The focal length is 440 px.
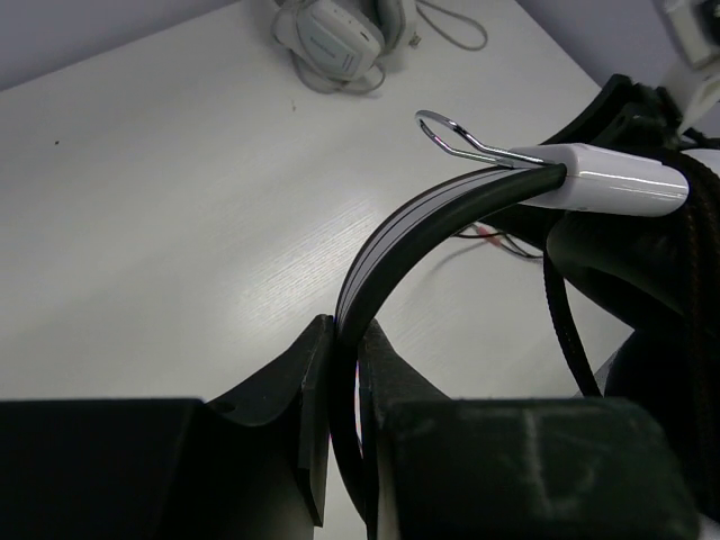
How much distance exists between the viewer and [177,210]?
505 millimetres

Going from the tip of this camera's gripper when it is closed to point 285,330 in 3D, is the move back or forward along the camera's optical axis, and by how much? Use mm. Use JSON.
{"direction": "forward", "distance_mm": 334}

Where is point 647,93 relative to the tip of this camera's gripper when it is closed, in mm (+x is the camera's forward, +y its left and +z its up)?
(104, -171, 122)

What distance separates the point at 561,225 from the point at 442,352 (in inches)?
14.59

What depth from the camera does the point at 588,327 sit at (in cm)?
55.7

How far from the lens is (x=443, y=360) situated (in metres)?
0.506

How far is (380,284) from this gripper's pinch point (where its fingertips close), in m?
0.039

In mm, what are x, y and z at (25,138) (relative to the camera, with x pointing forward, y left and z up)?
(499, 387, 157)

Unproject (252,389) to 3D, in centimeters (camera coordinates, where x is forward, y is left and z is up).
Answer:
(8.5, 2.1, -2.2)

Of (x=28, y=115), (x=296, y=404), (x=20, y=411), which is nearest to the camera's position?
(x=20, y=411)

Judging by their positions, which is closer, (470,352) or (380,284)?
(380,284)

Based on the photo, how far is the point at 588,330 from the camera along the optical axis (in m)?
0.556

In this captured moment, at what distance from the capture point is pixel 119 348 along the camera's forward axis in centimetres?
44.5

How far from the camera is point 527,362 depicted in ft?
1.723

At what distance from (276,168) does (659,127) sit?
418 mm

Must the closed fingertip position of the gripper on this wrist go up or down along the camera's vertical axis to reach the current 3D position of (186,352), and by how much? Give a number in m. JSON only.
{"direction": "down", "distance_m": 0.063}

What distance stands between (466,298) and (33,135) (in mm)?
541

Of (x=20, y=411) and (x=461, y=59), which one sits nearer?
(x=20, y=411)

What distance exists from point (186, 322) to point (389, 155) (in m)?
0.329

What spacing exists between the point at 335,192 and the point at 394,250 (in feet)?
1.477

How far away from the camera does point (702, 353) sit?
11.8 centimetres

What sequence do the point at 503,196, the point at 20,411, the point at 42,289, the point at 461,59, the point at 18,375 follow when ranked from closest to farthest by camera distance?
1. the point at 20,411
2. the point at 503,196
3. the point at 18,375
4. the point at 42,289
5. the point at 461,59

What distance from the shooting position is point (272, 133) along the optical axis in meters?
0.563

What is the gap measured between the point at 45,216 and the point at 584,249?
536 mm

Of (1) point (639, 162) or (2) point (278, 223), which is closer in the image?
(1) point (639, 162)

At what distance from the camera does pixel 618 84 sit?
0.877ft

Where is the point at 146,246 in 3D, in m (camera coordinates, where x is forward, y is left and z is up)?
(0.484, 0.239, 0.032)
